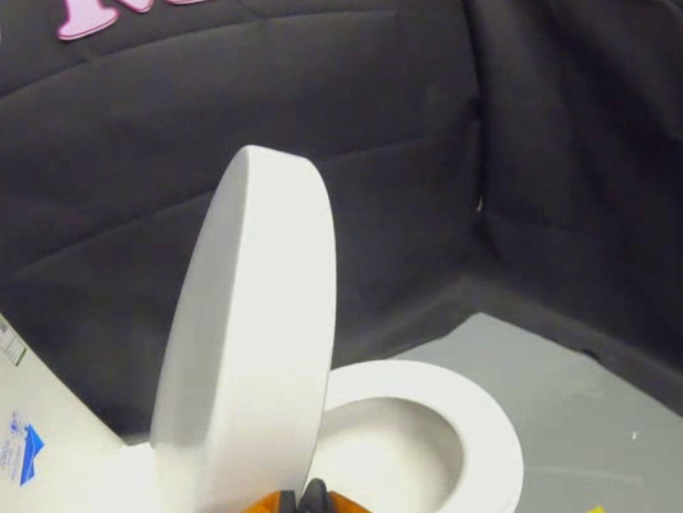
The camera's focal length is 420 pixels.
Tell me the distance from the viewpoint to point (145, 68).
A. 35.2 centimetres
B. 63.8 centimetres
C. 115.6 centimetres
B
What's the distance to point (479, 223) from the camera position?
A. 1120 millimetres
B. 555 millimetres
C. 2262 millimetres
A
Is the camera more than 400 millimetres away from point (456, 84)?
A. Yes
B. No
A
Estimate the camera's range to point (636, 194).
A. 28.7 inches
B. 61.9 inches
A
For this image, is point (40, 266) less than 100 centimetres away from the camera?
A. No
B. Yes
B
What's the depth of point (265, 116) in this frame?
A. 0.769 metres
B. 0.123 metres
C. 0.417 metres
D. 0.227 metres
A
